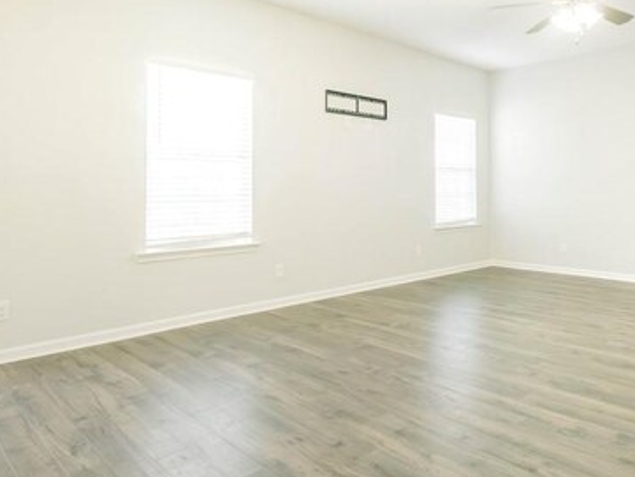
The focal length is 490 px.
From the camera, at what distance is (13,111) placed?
11.8 ft

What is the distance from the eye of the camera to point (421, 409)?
8.58 feet

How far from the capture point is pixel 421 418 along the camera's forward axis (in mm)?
2520

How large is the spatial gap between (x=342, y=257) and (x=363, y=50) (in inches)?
94.1

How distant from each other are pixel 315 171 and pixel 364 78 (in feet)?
4.31

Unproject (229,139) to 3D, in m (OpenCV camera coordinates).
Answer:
(-0.77, -0.92, 4.56)

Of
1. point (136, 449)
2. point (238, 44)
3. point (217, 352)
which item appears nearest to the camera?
point (136, 449)

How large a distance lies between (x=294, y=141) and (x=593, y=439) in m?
3.68

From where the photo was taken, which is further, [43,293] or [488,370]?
[43,293]

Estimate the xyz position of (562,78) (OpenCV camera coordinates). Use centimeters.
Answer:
(339, -222, 621)

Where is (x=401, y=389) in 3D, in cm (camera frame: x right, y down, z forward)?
(50, 85, 287)

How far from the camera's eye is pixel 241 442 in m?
2.40

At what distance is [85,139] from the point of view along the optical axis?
12.7 ft

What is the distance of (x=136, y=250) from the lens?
415 cm

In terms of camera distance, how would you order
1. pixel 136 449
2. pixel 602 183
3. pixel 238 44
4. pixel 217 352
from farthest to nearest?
pixel 602 183 > pixel 238 44 > pixel 217 352 > pixel 136 449

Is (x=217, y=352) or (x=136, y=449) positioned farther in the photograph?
(x=217, y=352)

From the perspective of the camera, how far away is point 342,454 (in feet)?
7.32

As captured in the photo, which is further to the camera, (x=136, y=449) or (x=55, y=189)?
(x=55, y=189)

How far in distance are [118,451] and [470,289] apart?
4.13 metres

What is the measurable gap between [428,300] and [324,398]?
256 cm

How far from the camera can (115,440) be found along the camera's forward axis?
2.49m

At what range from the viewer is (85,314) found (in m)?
3.97

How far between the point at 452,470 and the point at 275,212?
3.26 m
